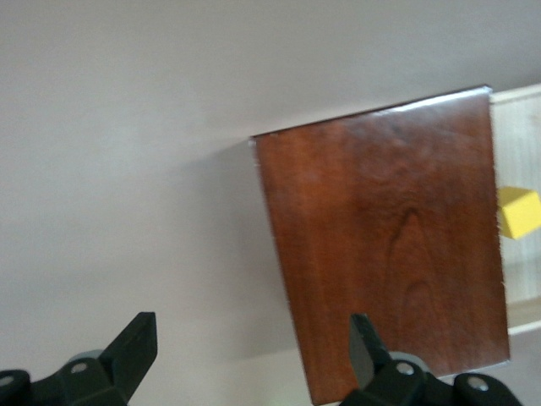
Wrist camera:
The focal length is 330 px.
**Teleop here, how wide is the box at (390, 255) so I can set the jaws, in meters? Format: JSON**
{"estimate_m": 0.253}

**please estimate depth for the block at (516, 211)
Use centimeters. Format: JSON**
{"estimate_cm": 43.1}

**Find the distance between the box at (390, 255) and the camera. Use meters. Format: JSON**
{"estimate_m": 0.376}

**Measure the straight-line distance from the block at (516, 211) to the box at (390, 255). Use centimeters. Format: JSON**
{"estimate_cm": 20.3}

